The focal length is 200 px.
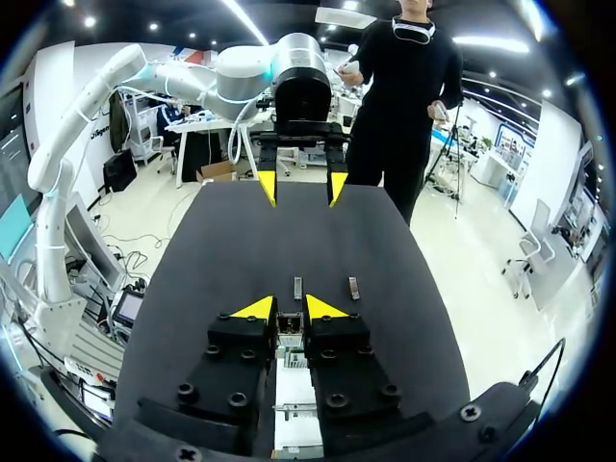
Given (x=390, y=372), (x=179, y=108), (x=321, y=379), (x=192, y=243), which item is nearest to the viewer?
(x=321, y=379)

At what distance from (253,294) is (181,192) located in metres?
2.189

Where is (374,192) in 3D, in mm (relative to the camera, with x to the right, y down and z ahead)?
(274, -118, 677)

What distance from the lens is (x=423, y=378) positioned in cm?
23.0

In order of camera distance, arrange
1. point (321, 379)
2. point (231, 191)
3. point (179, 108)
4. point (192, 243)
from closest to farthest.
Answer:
point (321, 379) → point (192, 243) → point (231, 191) → point (179, 108)

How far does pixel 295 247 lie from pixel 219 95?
0.384 meters

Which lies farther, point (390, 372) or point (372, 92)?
point (372, 92)

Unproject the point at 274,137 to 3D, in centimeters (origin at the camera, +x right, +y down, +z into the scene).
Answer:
(-2.9, -11.3, 24.3)

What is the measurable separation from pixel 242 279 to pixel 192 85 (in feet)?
1.493

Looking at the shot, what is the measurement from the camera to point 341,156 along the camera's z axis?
0.238m

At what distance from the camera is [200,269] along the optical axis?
0.420m

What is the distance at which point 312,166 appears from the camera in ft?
8.742

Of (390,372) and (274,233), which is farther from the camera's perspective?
(274,233)

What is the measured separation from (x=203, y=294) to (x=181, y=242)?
7.27 inches

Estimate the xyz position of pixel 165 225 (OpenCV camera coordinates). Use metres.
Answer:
(-1.265, 0.003, 1.659)

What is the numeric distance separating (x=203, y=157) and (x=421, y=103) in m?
2.258

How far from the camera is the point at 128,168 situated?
2.278m

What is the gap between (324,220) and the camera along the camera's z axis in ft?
1.822

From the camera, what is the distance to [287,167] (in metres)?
2.630

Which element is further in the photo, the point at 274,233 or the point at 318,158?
the point at 318,158

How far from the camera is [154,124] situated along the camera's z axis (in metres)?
2.214

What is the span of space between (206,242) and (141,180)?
114.69 inches

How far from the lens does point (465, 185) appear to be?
2.141 meters
